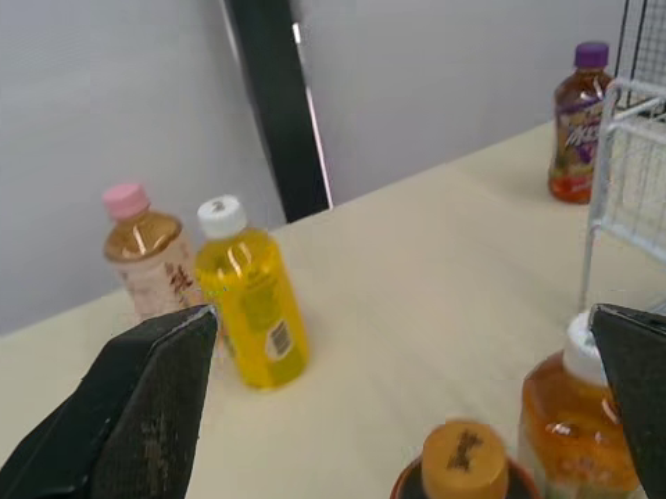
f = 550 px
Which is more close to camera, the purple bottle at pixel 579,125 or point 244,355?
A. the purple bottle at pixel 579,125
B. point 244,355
B
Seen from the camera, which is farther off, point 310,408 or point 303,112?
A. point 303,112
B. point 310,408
A
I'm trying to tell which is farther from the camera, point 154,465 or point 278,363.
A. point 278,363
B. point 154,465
A
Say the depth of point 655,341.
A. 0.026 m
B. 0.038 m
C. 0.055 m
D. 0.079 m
D
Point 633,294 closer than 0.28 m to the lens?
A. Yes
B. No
B
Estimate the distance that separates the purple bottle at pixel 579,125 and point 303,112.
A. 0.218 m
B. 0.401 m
B
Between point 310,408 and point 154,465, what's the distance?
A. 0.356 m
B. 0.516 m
A
